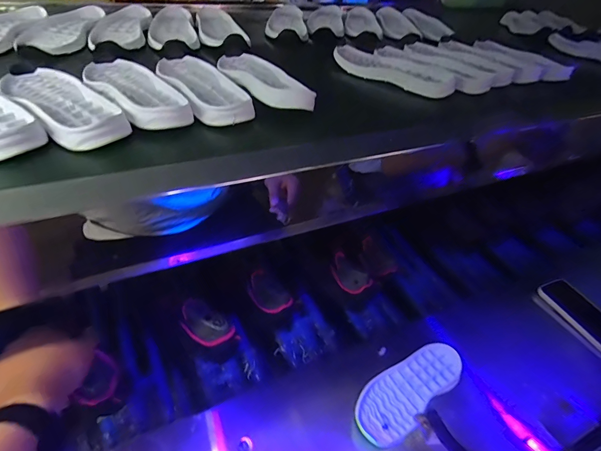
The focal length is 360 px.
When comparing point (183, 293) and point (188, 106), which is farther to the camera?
point (183, 293)

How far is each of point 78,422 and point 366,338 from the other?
0.468m

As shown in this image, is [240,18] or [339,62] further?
[240,18]

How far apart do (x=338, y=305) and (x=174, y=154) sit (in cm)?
44.0

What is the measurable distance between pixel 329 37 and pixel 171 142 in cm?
48.9

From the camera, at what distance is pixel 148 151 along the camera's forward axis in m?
0.376

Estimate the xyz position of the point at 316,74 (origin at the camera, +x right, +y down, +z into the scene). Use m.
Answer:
(0.032, -0.319, 0.751)

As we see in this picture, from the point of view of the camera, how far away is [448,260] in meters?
0.830

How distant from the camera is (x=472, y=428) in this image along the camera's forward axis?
1095mm

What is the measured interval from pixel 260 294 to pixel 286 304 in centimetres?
4.8

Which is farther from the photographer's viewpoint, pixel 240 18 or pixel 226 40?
pixel 240 18

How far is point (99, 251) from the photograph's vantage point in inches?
37.76

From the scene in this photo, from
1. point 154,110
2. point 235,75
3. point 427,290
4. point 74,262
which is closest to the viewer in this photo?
point 154,110

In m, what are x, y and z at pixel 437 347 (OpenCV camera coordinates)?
(0.226, 0.202, 0.599)

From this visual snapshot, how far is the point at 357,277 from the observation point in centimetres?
65.6

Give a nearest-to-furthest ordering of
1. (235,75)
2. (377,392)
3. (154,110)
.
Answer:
(154,110), (235,75), (377,392)

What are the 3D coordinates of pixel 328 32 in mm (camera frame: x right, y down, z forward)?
(56, -393, 727)

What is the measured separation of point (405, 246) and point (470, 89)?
14.50 inches

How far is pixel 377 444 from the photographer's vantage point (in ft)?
1.547

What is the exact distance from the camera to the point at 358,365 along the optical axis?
67.7 cm

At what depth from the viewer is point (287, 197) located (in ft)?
2.394

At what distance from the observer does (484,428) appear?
1.093 m

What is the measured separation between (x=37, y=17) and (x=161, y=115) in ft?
1.470
